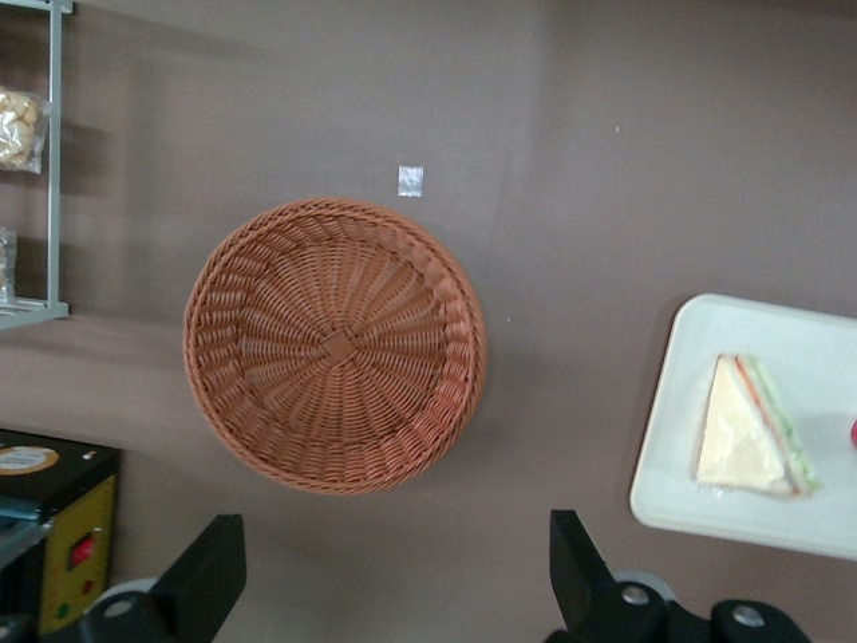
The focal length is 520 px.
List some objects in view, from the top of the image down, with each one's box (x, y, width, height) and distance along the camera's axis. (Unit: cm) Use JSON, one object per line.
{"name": "grey metal rack", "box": [0, 0, 74, 330], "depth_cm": 50.8}
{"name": "brown wicker basket", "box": [183, 200, 303, 294], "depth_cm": 54.4}
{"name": "clear snack bag", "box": [0, 226, 17, 78], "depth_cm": 46.0}
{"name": "white tray", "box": [631, 295, 226, 265], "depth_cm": 56.1}
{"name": "black yellow box", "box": [0, 429, 121, 206], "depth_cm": 47.4}

